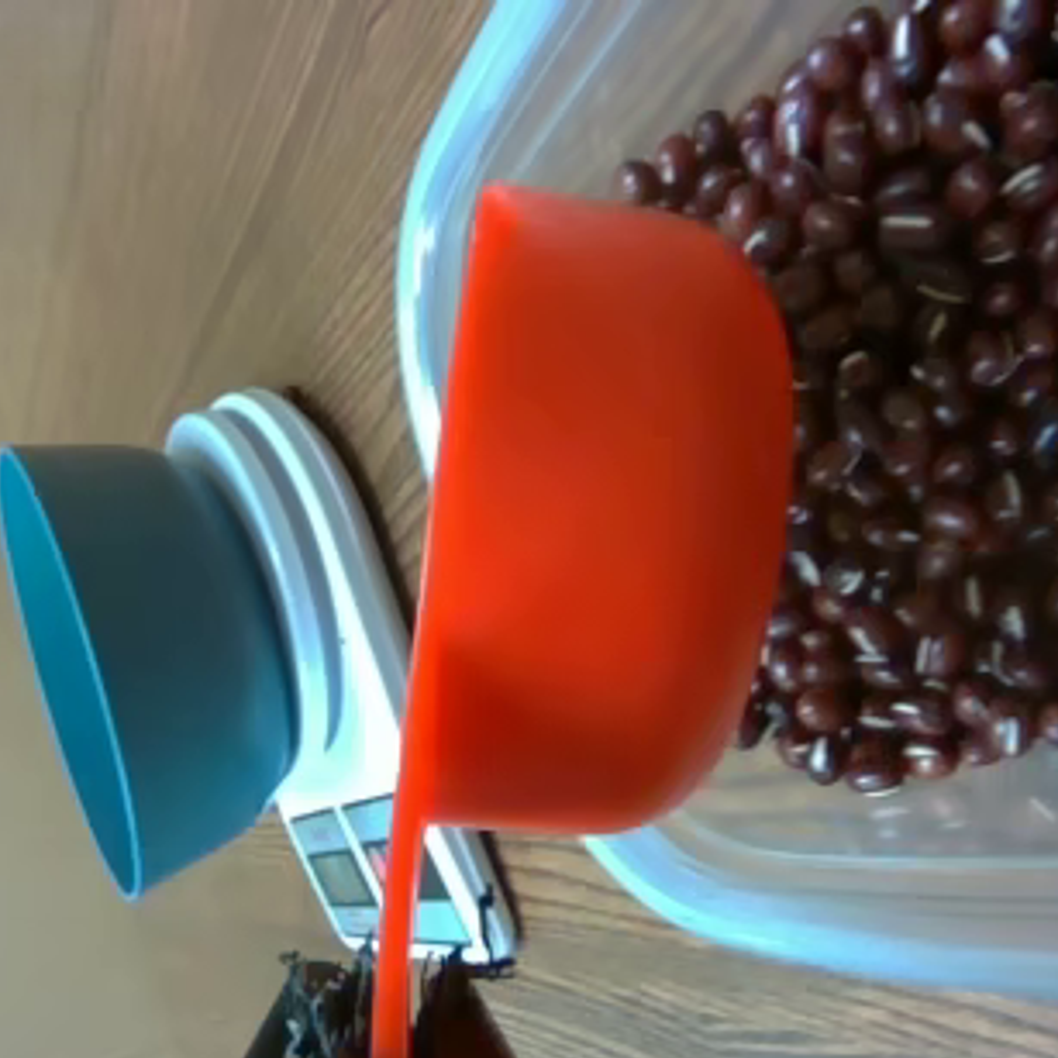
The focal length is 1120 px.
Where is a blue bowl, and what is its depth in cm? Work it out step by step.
Pixel: (132, 566)
Edge pixels: (89, 445), (221, 841)
Size in pixels = √((221 − 89)² + (841 − 445)²) = 417 px
Physical size ≈ 13.8 cm
Distance = focal length × physical size / size in pixels = 1120 × 13.8 / 417 = 37.1 cm
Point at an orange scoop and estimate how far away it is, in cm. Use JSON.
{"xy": [608, 518], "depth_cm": 9.3}
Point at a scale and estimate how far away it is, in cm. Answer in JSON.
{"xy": [249, 435], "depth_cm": 38.2}
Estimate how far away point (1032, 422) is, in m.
0.127
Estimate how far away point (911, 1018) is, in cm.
21.5
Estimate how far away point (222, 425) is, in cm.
38.9
